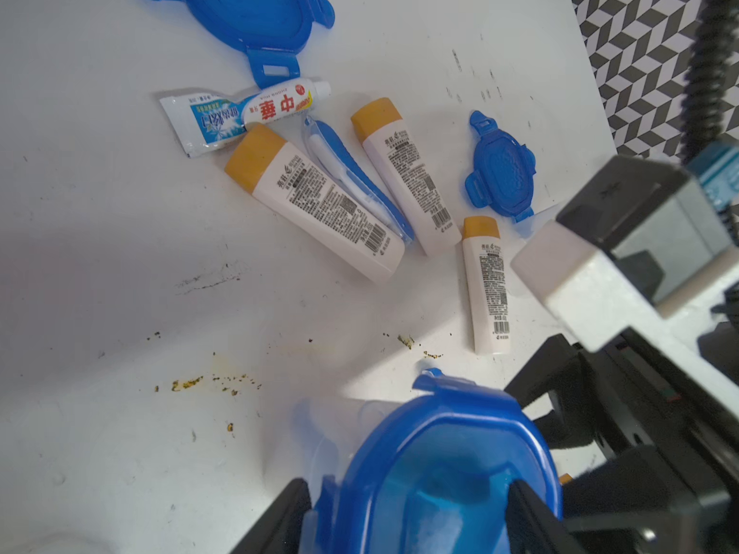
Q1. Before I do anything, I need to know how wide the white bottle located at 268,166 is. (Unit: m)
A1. 0.036 metres

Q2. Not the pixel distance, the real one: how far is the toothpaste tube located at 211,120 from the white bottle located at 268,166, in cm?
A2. 4.4 centimetres

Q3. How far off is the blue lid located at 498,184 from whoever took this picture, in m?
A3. 0.333 metres

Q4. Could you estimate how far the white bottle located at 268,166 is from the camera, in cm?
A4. 19.7 centimetres

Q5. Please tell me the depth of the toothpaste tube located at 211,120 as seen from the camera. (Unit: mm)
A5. 197 millimetres

